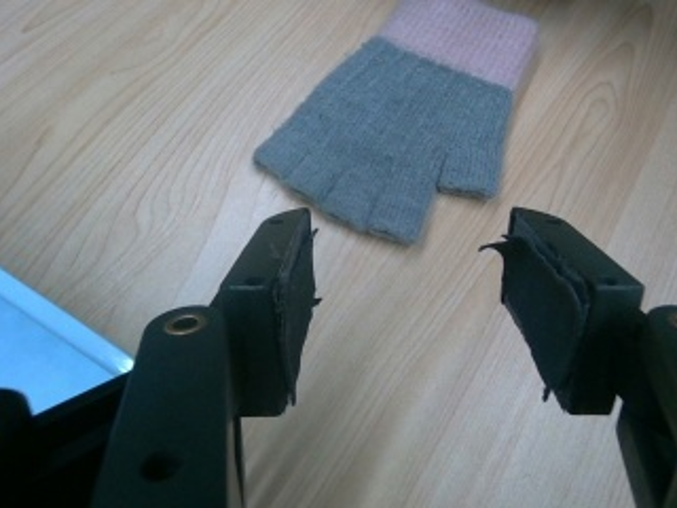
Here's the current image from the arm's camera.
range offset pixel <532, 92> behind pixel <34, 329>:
1.7 inches
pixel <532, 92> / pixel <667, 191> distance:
3.5 inches
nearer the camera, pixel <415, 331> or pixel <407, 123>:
pixel <415, 331>
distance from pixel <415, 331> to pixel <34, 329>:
6.5 inches
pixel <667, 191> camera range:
8.9 inches
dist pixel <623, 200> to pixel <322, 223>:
6.1 inches
